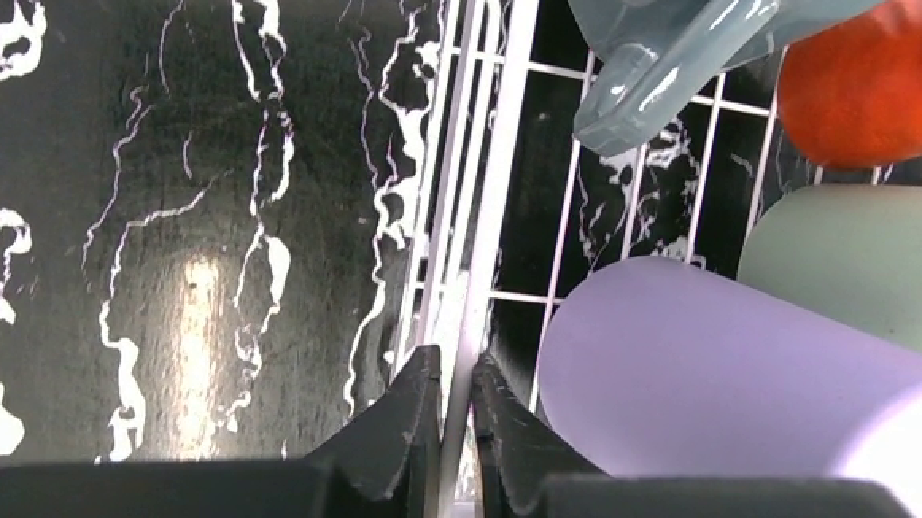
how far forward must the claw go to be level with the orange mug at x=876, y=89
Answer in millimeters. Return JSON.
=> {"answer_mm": 100}
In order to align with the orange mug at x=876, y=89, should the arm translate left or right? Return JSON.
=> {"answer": "right"}
